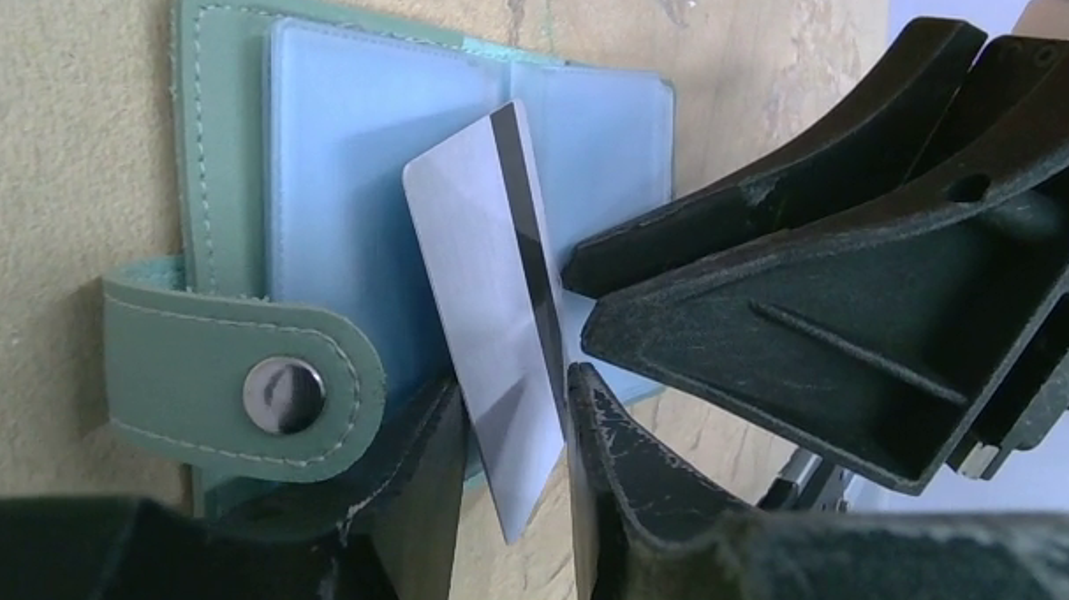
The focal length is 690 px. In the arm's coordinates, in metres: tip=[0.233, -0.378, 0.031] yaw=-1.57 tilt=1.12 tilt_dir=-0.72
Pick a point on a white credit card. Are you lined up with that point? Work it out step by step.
White credit card: at (472, 194)
Spot straight below the gripper: (509, 376)
Gap right in the picture ~ -0.014 m
Gap up in the picture ~ 0.039 m
Picture right, in the arm's axes = (cos(yaw), sin(yaw)) = (cos(-1.57), sin(-1.57)) = (0.001, -1.000)
Picture up, in the arm's axes = (-sin(yaw), cos(yaw)) = (1.000, 0.001)
Move = gap right * picture right + gap up * picture up = -0.014 * (0.001, -1.000) + 0.039 * (1.000, 0.001) = (0.039, 0.014) m
Target = tip + move = (0.233, -0.378) + (0.039, 0.014) = (0.272, -0.364) m
Distance to move = sqrt(0.039**2 + 0.014**2) = 0.041 m
Lined up (within 0.02 m)? 0.041 >= 0.02, so no
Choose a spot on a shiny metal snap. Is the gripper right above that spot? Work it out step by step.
Shiny metal snap: at (286, 396)
Spot straight below the gripper: (509, 376)
Gap right in the picture ~ -0.067 m
Gap up in the picture ~ 0.014 m, ignoring height (the point only appears below the landing spot because of the viewpoint)
Picture right, in the arm's axes = (cos(yaw), sin(yaw)) = (cos(-1.57), sin(-1.57)) = (0.001, -1.000)
Picture up, in the arm's axes = (-sin(yaw), cos(yaw)) = (1.000, 0.001)
Move = gap right * picture right + gap up * picture up = -0.067 * (0.001, -1.000) + 0.014 * (1.000, 0.001) = (0.014, 0.067) m
Target = tip + move = (0.233, -0.378) + (0.014, 0.067) = (0.247, -0.311) m
Distance to move = sqrt(0.014**2 + 0.067**2) = 0.068 m
Lined up (within 0.02 m)? 0.068 >= 0.02, so no
